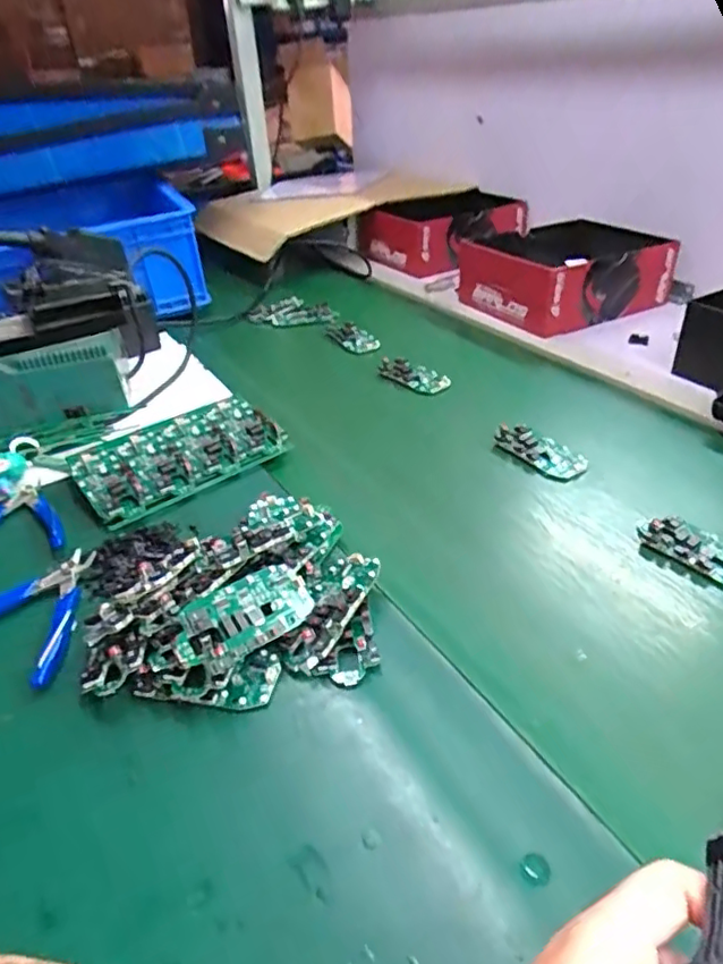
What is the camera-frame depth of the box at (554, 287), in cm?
92.1
